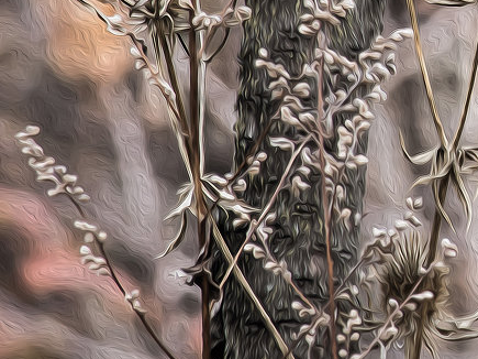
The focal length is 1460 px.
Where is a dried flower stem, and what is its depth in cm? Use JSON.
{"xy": [279, 338], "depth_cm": 38.9}
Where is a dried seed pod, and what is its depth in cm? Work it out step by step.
Pixel: (413, 287)
Edge pixels: (402, 236), (430, 350)
Apparent size = sqrt((430 - 402)^2 + (350 - 236)^2) = 117 px
Real size: about 3.1 cm
Distance = focal length * real size / apparent size = 1460 * 3.1 / 117 = 38.7 cm
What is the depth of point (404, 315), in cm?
38.1
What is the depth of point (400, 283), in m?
0.385
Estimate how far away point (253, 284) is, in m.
0.422
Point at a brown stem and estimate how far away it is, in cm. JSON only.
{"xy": [330, 268], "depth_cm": 38.1}
